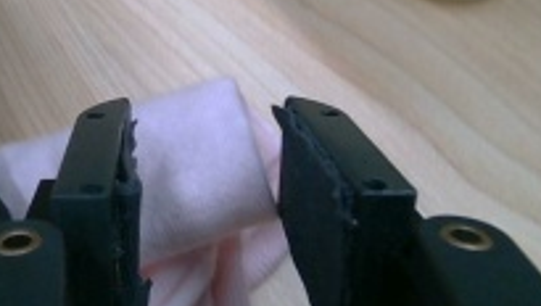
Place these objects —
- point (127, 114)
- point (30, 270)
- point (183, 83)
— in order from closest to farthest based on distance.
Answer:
point (30, 270)
point (127, 114)
point (183, 83)

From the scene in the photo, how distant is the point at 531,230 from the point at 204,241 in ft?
0.302

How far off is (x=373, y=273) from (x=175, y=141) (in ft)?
0.138

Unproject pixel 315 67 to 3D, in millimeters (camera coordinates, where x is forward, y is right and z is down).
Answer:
(172, 12, -25)

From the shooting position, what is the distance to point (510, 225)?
0.512ft

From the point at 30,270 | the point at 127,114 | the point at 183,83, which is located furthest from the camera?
the point at 183,83

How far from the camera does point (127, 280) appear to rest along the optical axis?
0.079 m

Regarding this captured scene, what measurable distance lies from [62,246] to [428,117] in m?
0.126

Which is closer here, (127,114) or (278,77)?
(127,114)

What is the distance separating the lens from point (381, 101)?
16.9 cm

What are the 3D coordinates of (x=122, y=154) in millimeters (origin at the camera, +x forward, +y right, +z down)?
(81, -21, 0)

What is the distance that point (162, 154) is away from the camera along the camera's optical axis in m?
0.100

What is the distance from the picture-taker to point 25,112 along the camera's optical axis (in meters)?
0.150

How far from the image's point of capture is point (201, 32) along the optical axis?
0.172m

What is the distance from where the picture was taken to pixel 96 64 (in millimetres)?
161

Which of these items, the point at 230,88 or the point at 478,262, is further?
the point at 230,88

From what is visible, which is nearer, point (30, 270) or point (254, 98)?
point (30, 270)

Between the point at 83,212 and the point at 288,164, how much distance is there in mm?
37

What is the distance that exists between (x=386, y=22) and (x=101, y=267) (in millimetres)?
139

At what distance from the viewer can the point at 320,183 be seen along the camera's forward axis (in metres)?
0.082

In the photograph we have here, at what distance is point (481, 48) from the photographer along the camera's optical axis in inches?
7.24

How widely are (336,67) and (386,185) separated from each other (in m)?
0.103

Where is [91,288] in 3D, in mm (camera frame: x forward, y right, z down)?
(70, -22, 17)
